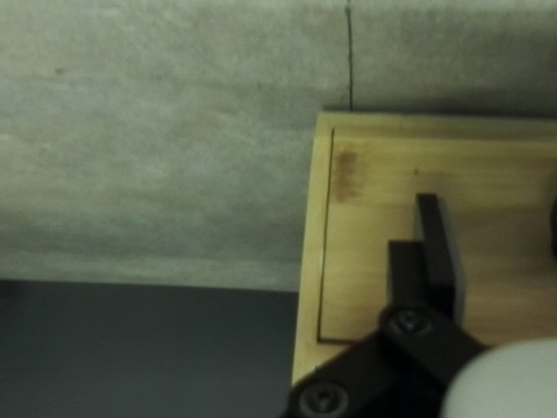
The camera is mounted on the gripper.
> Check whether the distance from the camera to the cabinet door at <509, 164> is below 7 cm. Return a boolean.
False
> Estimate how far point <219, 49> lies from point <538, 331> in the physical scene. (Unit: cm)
roughly 12 cm
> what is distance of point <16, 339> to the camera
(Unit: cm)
52 cm, roughly.
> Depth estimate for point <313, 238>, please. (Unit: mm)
Approximately 180 mm.
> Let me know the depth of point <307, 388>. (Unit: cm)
Roughly 10 cm.
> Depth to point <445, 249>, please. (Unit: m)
That's 0.12 m.
